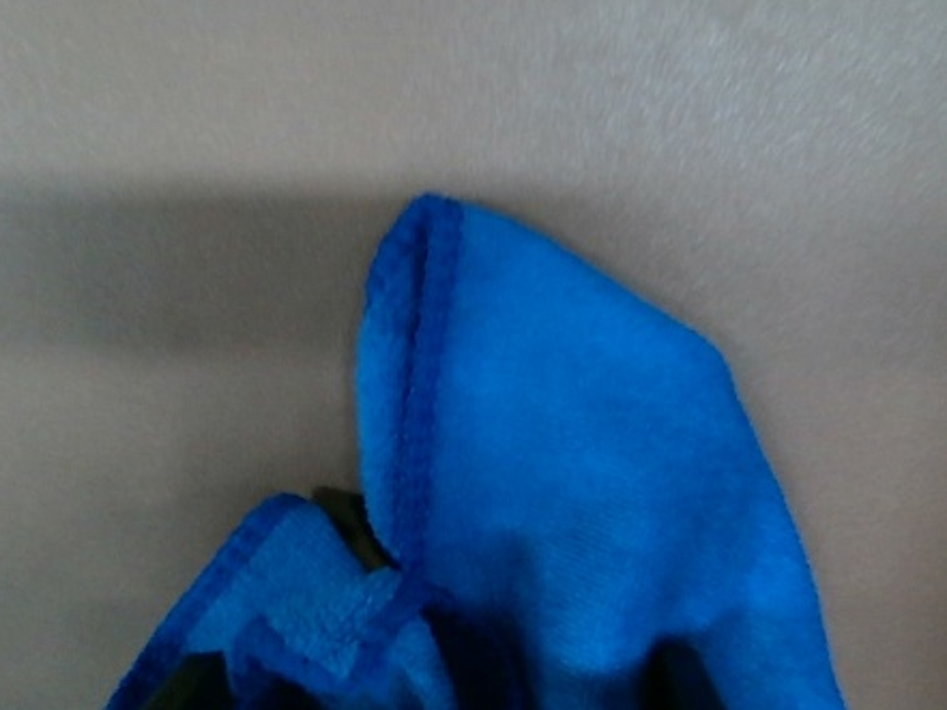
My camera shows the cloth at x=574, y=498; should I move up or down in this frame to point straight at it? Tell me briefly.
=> Shift up.
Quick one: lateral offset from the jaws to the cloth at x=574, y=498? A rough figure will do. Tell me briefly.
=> It comes to 24 mm to the right.
